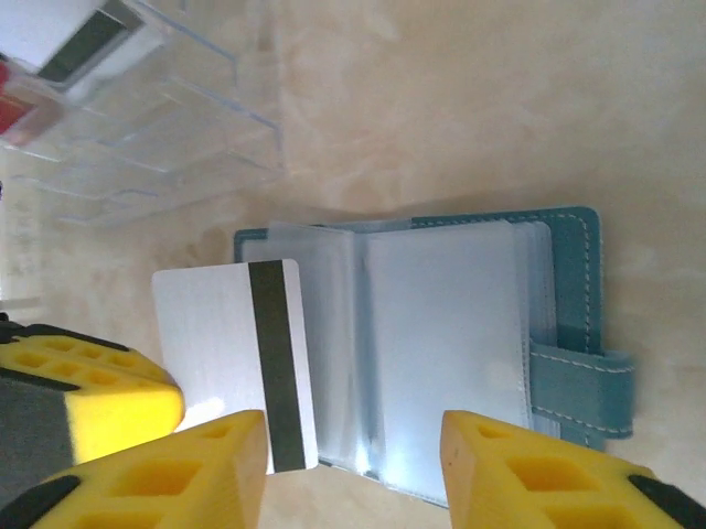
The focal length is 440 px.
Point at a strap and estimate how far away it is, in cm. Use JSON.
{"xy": [581, 390], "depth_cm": 11.5}
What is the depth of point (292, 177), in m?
0.196
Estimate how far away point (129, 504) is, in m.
0.058
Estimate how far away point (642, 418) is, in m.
0.119
